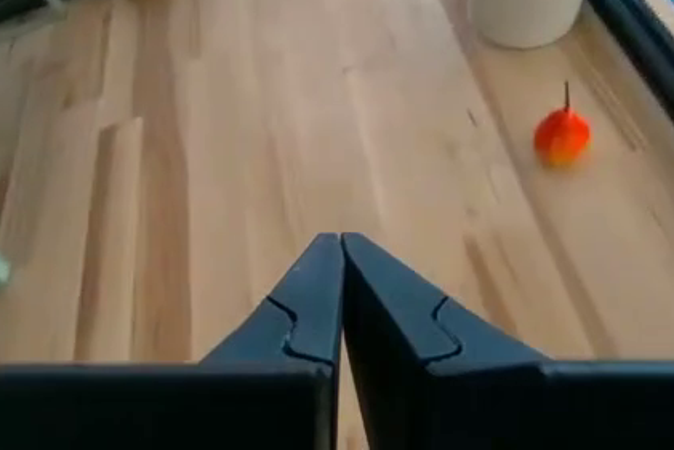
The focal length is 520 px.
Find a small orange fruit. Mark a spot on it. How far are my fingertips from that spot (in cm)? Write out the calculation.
Where the fingertips would meet: pixel (346, 251), depth ≈ 10.9 cm
Small orange fruit: pixel (562, 132), depth ≈ 30.1 cm
Forward = object depth − fingertip depth = 30.1 − 10.9 = 19.2 cm
Right of the fingertips ≈ 14.5 cm
Down from the fingertips ≈ -3.7 cm
Straight-line distance = √(forward² + right² + down²) = √(19.2² + 14.5² + (-3.7)²) = 24.3 cm
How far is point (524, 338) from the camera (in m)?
0.27
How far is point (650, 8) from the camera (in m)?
0.33
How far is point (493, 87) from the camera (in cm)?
36.1
